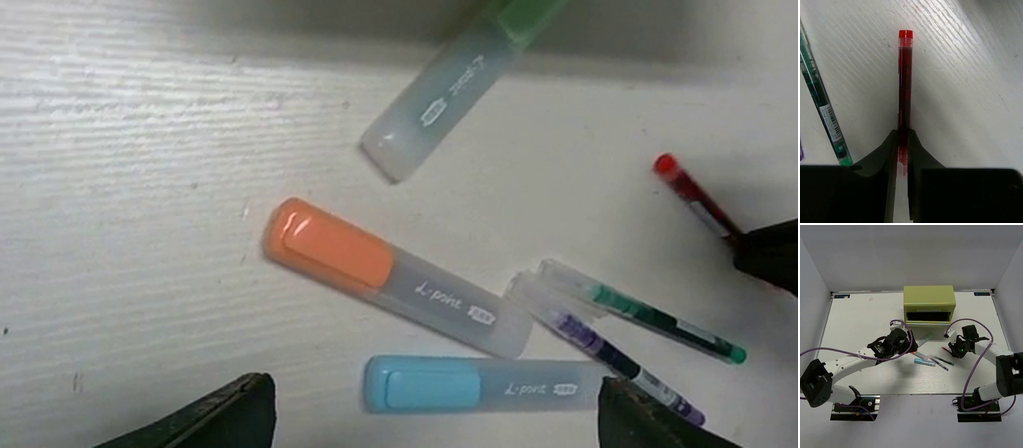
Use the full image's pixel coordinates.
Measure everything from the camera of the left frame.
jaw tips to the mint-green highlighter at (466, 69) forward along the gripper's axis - 15.6 centimeters
